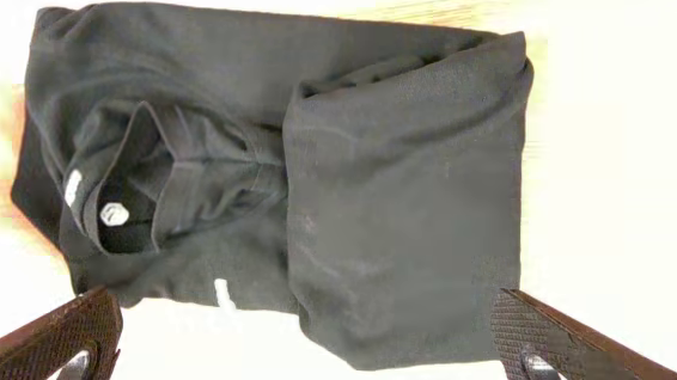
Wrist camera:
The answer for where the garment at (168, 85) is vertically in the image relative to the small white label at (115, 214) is up.
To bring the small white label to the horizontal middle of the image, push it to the right.
